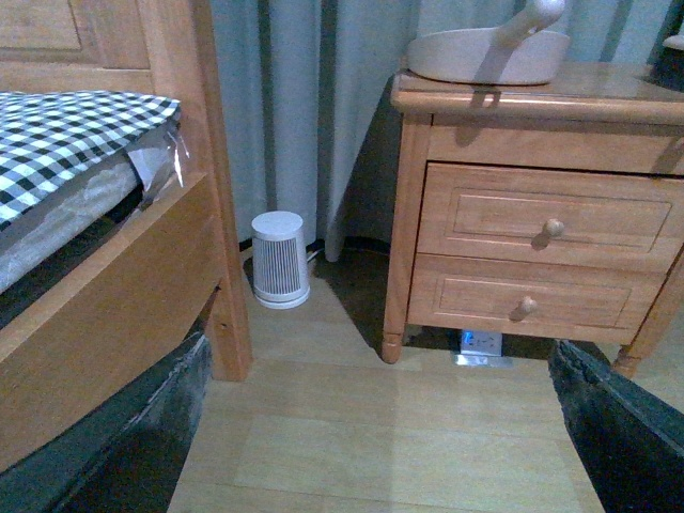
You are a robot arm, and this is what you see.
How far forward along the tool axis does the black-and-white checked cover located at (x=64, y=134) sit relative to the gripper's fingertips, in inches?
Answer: 10.8 in
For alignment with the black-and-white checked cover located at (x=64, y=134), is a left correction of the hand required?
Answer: Yes
